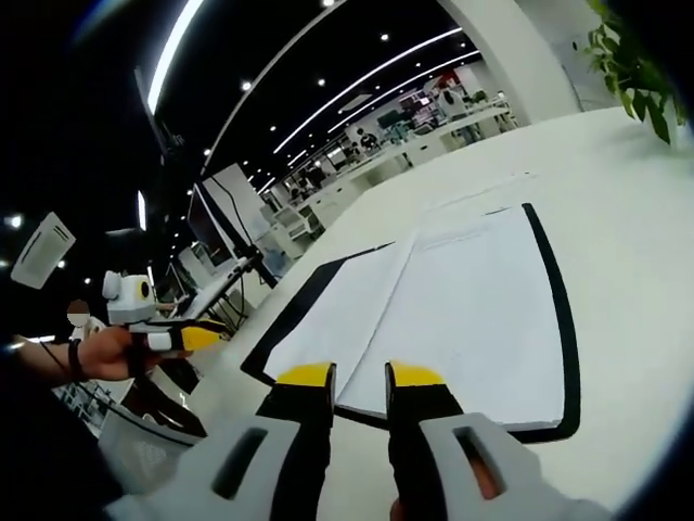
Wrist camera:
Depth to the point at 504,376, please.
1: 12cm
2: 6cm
1

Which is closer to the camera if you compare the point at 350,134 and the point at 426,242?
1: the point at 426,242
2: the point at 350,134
1

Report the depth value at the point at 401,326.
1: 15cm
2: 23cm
2

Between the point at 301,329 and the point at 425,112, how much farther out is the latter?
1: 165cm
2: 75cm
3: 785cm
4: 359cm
4

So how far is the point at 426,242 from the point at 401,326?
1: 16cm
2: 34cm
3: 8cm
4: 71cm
1

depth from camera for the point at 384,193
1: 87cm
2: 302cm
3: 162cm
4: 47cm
1

